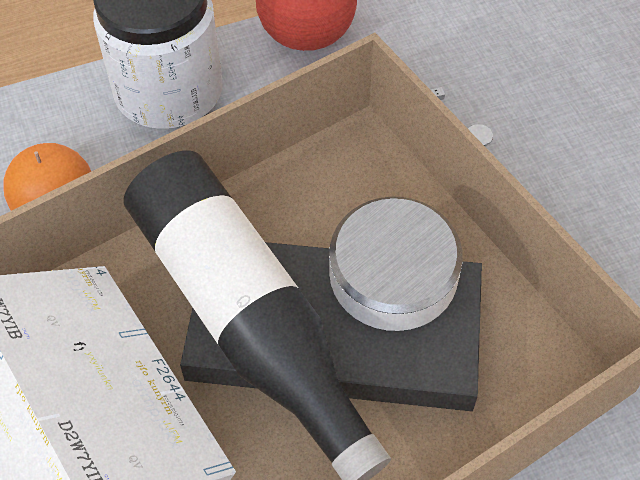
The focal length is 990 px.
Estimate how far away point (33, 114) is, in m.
0.775
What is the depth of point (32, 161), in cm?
67.7
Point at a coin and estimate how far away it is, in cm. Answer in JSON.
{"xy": [482, 133], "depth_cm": 76.0}
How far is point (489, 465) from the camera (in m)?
0.549
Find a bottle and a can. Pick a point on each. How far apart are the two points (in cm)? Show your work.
Bottle: pixel (250, 304), depth ~ 57.9 cm
Can: pixel (395, 263), depth ~ 62.2 cm
Offset across the image ~ 9.1 cm
Depth offset = 62.2 - 57.9 = 4.3 cm
Straight-line distance = sqrt(offset across the image**2 + depth offset**2) = sqrt(9.1**2 + 4.3**2) = 10.1 cm
